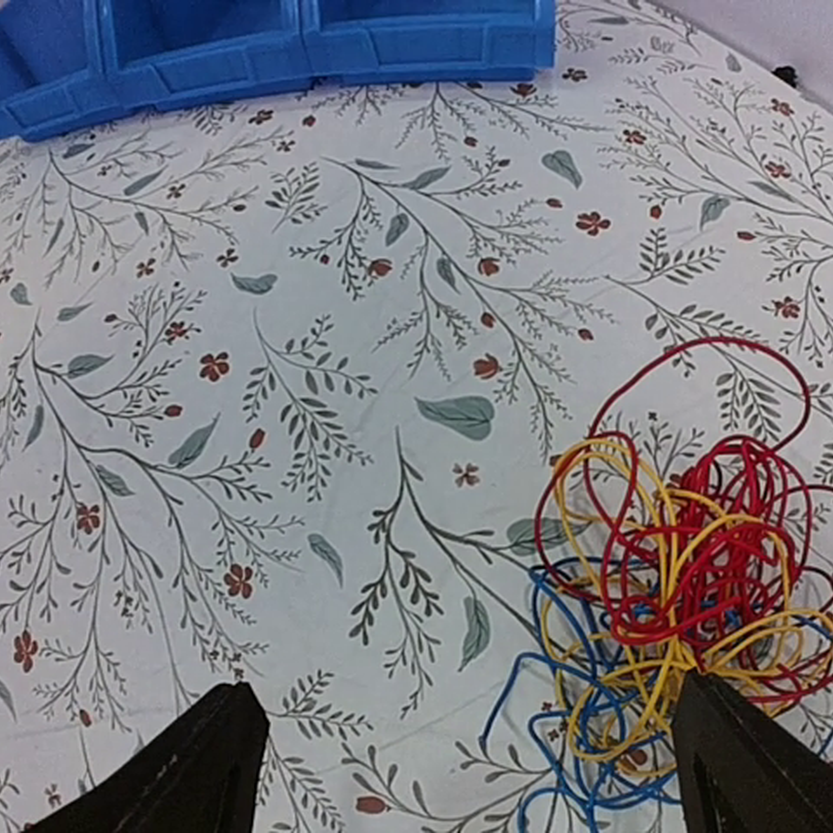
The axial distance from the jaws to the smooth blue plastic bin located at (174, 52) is 32.8 centimeters.
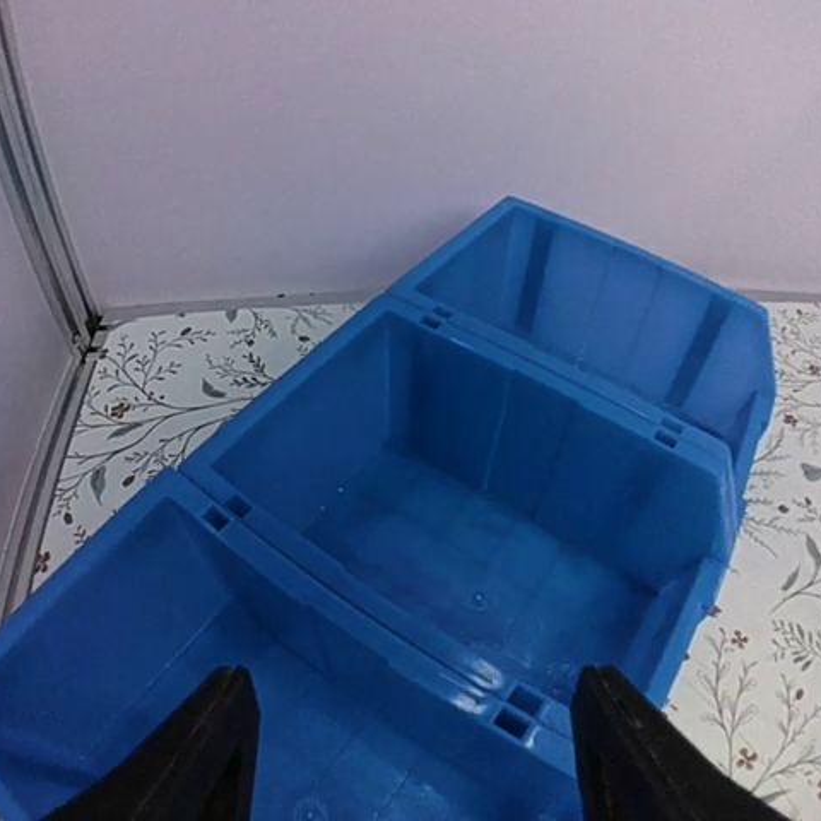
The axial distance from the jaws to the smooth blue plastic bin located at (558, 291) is 35.5 centimeters.
